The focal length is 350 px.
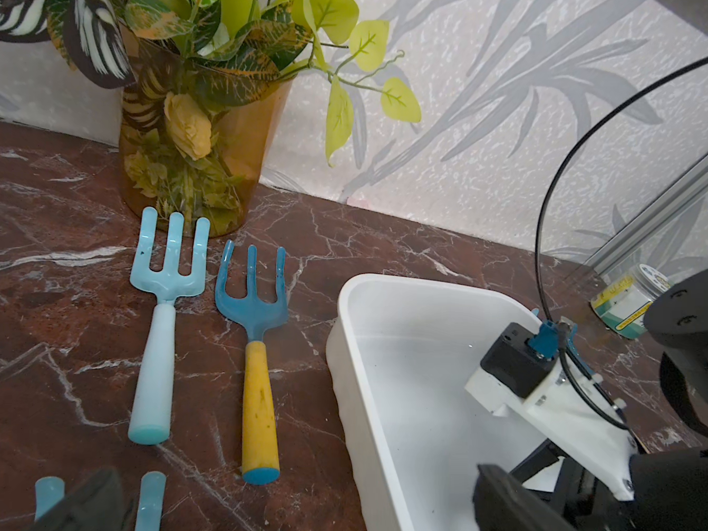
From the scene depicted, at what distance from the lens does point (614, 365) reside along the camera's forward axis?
0.58m

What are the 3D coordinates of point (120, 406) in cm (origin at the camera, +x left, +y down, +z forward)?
(16.3, 9.3, 22.0)

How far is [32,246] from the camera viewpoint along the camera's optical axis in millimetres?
266

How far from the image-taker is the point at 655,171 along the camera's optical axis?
29.45 inches

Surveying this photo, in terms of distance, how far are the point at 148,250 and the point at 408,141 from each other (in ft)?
1.32

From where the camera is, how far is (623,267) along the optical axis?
83.6 cm

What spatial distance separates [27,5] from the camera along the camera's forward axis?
188 mm

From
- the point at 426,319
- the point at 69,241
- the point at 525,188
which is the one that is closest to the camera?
the point at 69,241

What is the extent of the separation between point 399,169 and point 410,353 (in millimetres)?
307

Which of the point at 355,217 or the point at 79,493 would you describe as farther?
the point at 355,217

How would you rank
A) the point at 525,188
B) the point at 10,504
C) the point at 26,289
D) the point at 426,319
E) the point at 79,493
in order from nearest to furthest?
the point at 79,493 < the point at 10,504 < the point at 26,289 < the point at 426,319 < the point at 525,188

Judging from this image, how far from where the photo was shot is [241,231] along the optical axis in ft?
1.32

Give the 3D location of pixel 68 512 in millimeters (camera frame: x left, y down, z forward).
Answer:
(61, 50, 65)

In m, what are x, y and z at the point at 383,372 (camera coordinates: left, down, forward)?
(-0.026, 0.099, 0.351)

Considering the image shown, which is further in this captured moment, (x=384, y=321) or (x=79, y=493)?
(x=384, y=321)

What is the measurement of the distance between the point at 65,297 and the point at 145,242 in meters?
0.09

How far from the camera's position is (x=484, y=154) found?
61.7cm

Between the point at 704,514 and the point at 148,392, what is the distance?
0.977ft

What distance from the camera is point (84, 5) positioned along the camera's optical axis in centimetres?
16.8

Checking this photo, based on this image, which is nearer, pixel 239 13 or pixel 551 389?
pixel 551 389

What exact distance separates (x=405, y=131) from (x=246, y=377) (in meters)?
0.42

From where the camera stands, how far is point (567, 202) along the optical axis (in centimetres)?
74.0

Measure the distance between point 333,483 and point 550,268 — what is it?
61.2cm
